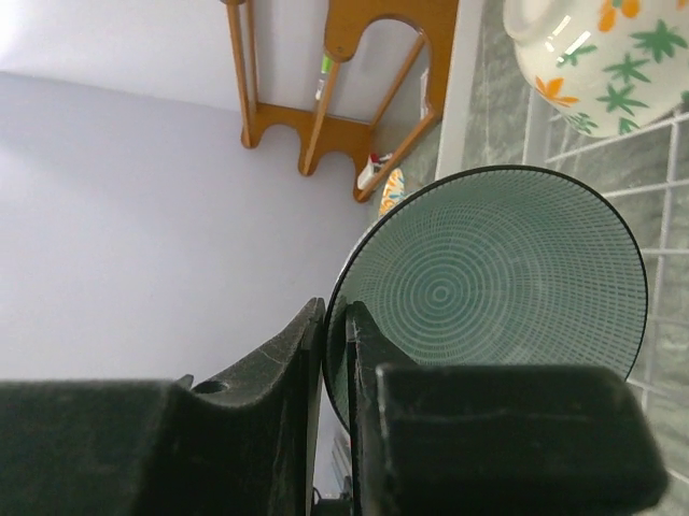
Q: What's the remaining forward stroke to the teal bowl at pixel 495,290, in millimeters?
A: 12 mm more.
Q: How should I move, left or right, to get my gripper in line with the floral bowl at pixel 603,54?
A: My answer: right.
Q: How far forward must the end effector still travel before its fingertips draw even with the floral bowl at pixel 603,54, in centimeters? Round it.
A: 8 cm from the fingertips.
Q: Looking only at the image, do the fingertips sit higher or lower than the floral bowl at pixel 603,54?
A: The fingertips are lower in the image.
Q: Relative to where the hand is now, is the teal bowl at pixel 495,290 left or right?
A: right
